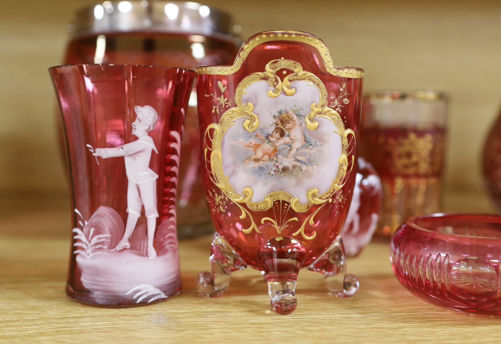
the red glass body at pixel (x=109, y=179) depth (centimetres): 33
the spot at pixel (x=230, y=144) distance to camera (centimetres): 34
Euclidean the cranberry glass beaker at pixel (x=278, y=163)–the clear glass foot at pixel (x=281, y=271) (centimetres): 5
distance between the red glass body at pixel (x=109, y=179) and the spot at pixel (x=280, y=273) (centimetres): 9
the cranberry glass beaker at pixel (x=278, y=163) z-depth (centimetres): 33
